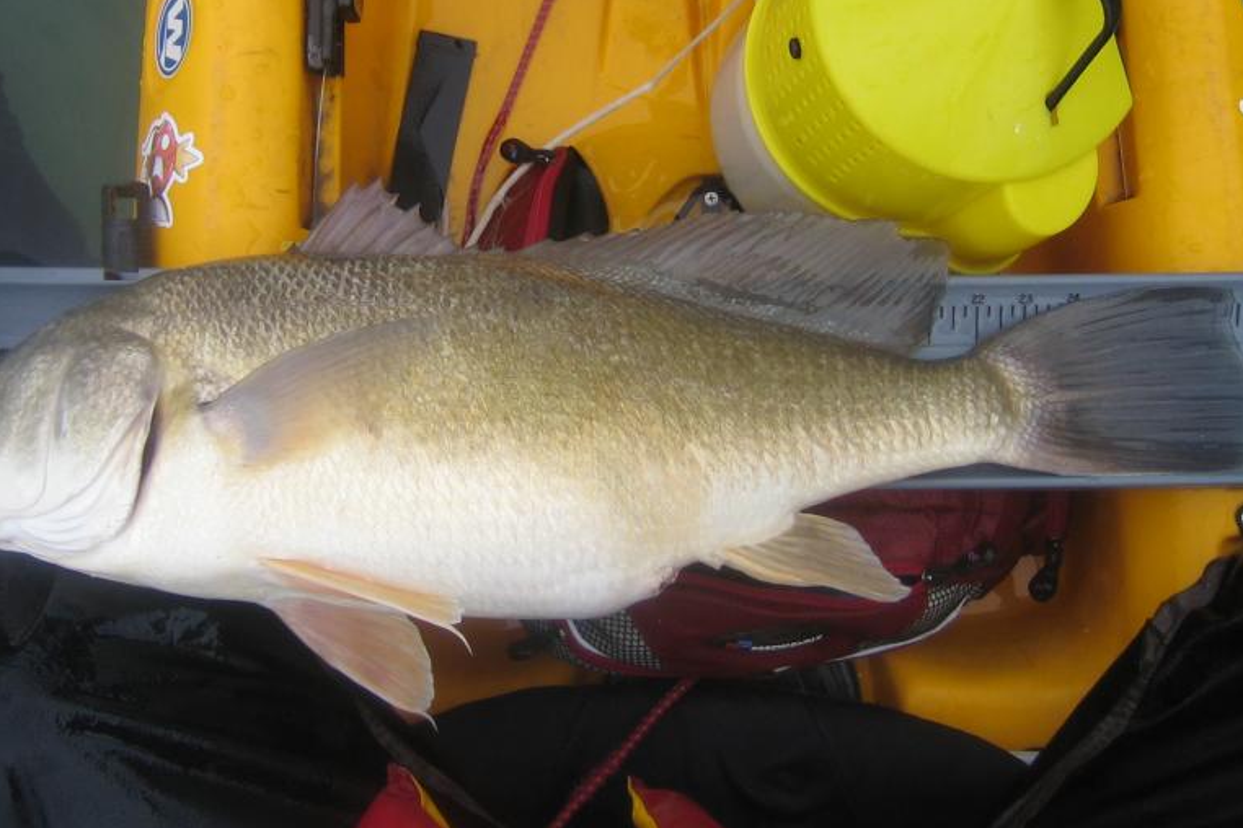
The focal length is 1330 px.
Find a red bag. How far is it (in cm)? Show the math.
Pixel: (749, 607)
Edge pixels: (483, 240), (924, 636)
Apparent span = √((924 - 483)² + (636 - 240)²) = 593 px
Real span ≈ 35.5 cm
Distance = focal length · real span / apparent span = 1330 · 35.5 / 593 = 79.6 cm
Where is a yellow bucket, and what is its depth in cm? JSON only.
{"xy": [922, 61], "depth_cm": 65.5}
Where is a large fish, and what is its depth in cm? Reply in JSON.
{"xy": [542, 419], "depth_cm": 64.3}
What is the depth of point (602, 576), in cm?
65.4
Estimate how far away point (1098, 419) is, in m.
0.700
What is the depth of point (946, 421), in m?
0.688
